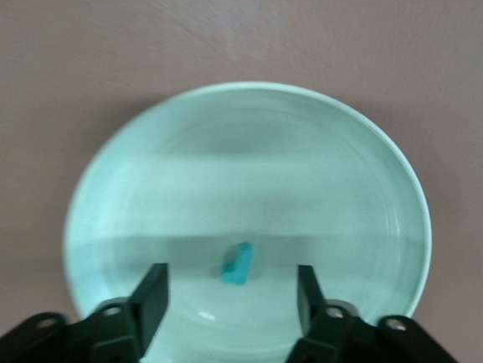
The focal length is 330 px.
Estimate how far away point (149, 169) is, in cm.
17.9
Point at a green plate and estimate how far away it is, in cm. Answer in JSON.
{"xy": [154, 178], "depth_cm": 18.3}
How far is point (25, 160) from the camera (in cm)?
18.5
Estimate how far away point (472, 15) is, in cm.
17.1
